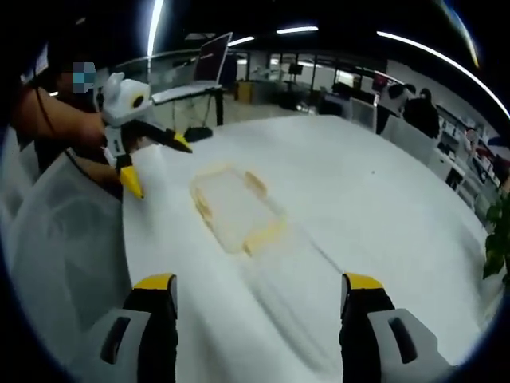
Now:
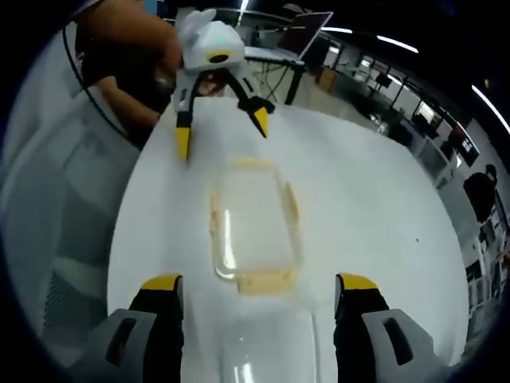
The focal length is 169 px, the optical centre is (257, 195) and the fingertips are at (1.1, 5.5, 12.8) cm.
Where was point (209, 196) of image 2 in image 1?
[193, 202]
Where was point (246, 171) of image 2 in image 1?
[211, 177]
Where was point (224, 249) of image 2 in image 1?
[222, 231]
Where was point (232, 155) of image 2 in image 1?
[195, 172]
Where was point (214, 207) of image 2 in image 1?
[203, 204]
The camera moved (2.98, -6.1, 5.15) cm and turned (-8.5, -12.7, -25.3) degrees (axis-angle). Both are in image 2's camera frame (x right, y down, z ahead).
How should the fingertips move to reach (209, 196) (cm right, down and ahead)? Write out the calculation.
Same point in image 1: (193, 202)
Lens distortion: small
Corrected for the turn = (193, 202) rotated by (8.5, 12.7, 25.3) degrees = (240, 159)
Parallax in y = 159 − 196 = -37 px
Pixels from centre = 159 − 195 = -36 px
Depth = (focal length × move down − pixels from centre × move ahead) / parallax = (169 × (-6.1) − (-36) × 5.15) / (-37) = (-1030.9 − (-185.4)) / (-37) = -845.5 / (-37) = 22.9 cm
Right of the camera ≈ -6.7 cm
Down from the camera ≈ 0.2 cm
Offset = (right, down, depth) − fingertips = (-6.7, 0.2, 22.9) − (1.1, 5.5, 12.8) = (-7.8, -5.3, 10.1) cm
Would closing now pinch that exact spot? no
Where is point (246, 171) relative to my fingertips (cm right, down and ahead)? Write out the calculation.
Same point in image 1: (211, 177)
Lens distortion: small
Corrected for the turn = (211, 177) rotated by (8.5, 12.7, 25.3) degrees = (265, 143)
Parallax in y = 143 − 171 = -28 px
Pixels from centre = 143 − 195 = -52 px
Depth = (focal length × move down − pixels from centre × move ahead) / parallax = (169 × (-6.1) − (-52) × 5.15) / (-28) = (-1030.9 − (-267.8)) / (-28) = -763.1 / (-28) = 27.3 cm
Right of the camera = (x − centre x) × depth / focal length = (246 − 257) × 27.3 / 169 = -1.8 cm
Down from the camera = (y − centre y) × depth / focal length = (171 − 195) × 27.3 / 169 = -3.9 cm
Offset = (right, down, depth) − fingertips = (-1.8, -3.9, 27.3) − (1.1, 5.5, 12.8) = (-2.9, -9.4, 14.5) cm
Would closing now pinch that exact spot? no
